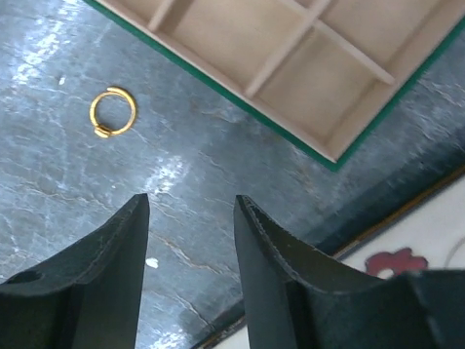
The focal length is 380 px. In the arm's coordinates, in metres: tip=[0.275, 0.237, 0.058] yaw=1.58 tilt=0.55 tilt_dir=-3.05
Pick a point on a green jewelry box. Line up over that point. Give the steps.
Green jewelry box: pixel (309, 19)
Going straight down, the gripper lands at: (196, 163)
Error right in the image: about 0.046 m
Error up in the image: about 0.069 m
Image right, in the arm's axes = (cos(yaw), sin(yaw)) = (cos(1.58), sin(1.58)) = (-0.009, 1.000)
Image up, in the arm's axes = (-sin(yaw), cos(yaw)) = (-1.000, -0.009)
Move = error right * image right + error up * image up = 0.046 * (-0.009, 1.000) + 0.069 * (-1.000, -0.009) = (-0.069, 0.045) m
New position = tip + move = (0.275, 0.237) + (-0.069, 0.045) = (0.206, 0.282) m
Distance to move = sqrt((-0.069)^2 + 0.045^2) = 0.082 m
Lined up before the move (within 0.02 m)? 0.082 >= 0.02, so no
